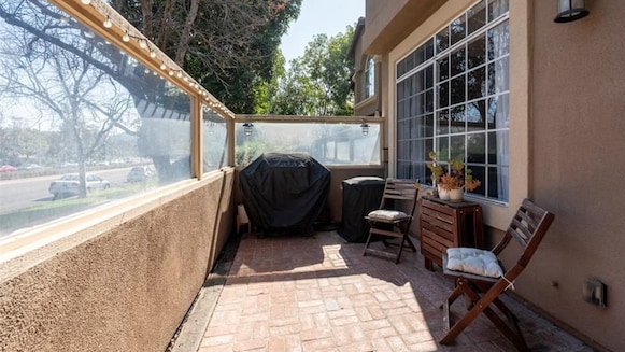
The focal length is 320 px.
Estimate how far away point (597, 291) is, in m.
2.162
